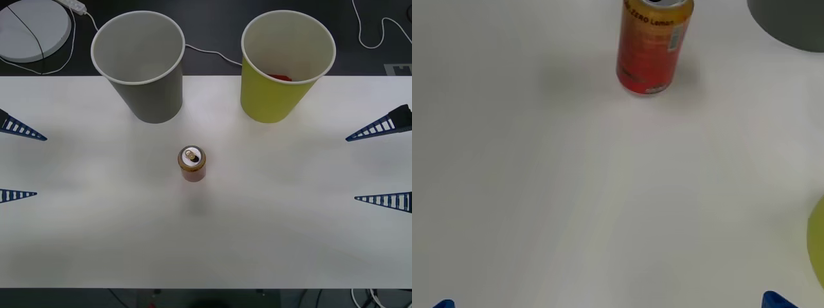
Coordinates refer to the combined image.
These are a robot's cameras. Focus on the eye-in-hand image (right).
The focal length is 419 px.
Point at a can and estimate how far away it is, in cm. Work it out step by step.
Pixel: (652, 29)
Opposite edges: (620, 27), (685, 33)
Apparent span = sqrt((685 - 620)**2 + (33 - 27)**2) = 65 px
Real span ~ 6.1 cm
Depth = focal length * real span / apparent span = 419 * 6.1 / 65 = 39.3 cm
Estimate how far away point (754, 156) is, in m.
0.444
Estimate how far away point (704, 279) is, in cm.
38.3
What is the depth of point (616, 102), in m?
0.458
